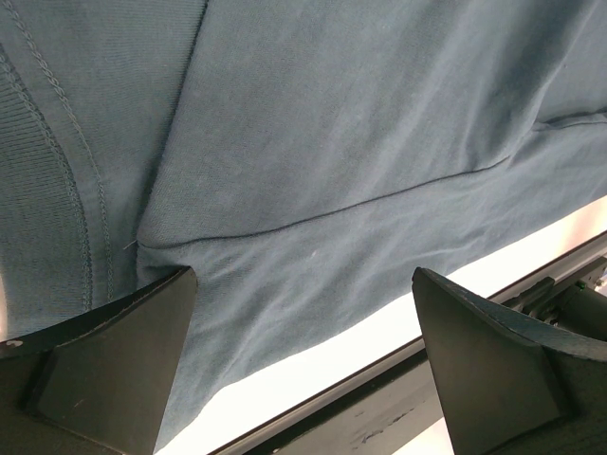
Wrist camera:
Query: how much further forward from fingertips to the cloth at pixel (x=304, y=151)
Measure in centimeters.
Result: 3.8
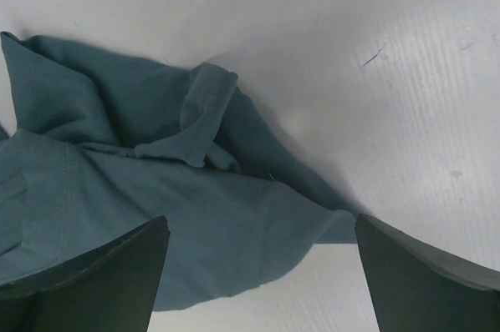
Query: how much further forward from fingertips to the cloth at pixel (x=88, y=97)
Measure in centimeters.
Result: 10.2
